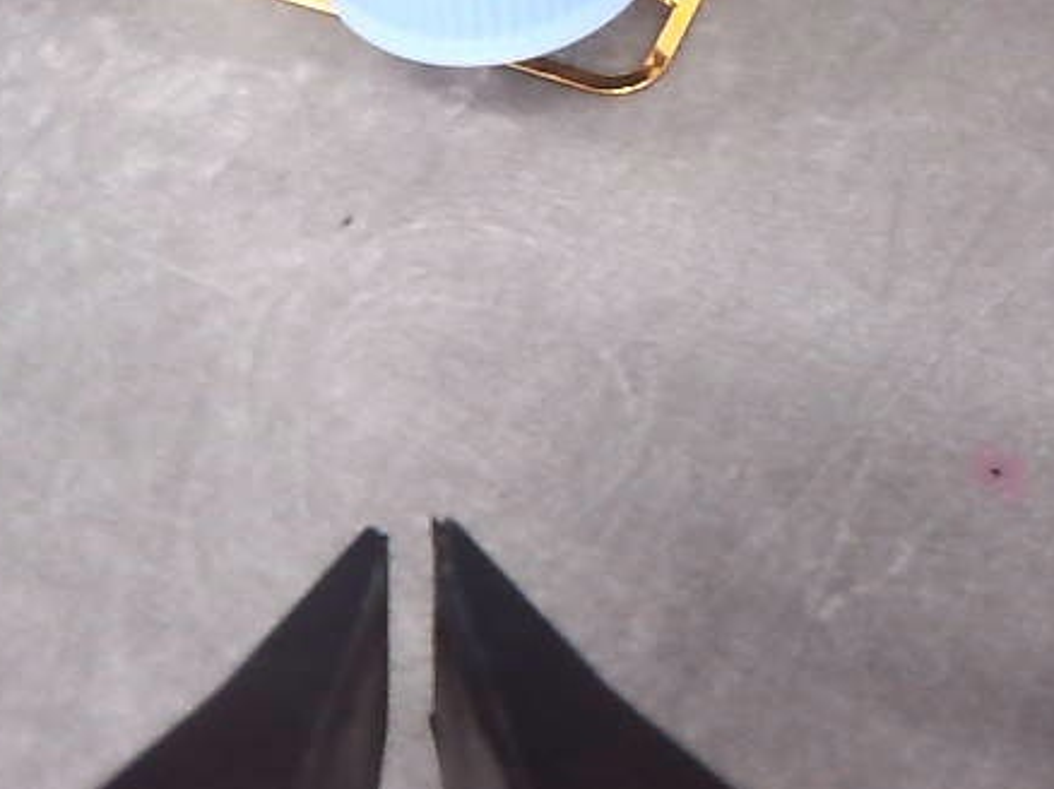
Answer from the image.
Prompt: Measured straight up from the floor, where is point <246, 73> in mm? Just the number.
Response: 0

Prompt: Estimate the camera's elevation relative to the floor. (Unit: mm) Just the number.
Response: 228

